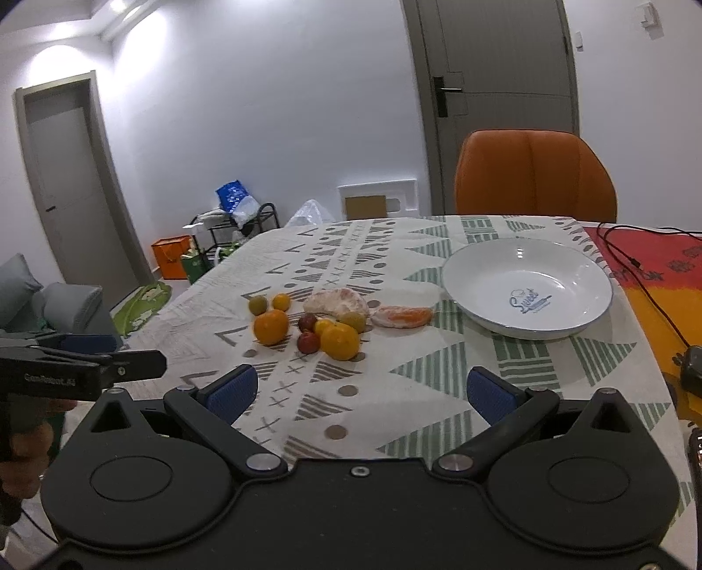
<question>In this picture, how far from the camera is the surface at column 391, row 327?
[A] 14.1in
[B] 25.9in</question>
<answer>A</answer>
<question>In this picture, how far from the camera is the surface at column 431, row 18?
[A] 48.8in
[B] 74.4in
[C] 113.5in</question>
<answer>A</answer>
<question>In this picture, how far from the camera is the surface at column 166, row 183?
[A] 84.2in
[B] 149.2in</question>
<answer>A</answer>
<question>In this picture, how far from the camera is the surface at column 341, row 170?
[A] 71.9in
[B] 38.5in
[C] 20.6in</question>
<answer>A</answer>
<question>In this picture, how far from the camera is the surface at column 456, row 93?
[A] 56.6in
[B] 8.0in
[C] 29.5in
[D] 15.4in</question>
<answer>A</answer>
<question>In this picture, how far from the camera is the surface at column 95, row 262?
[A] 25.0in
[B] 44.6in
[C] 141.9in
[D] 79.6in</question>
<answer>D</answer>
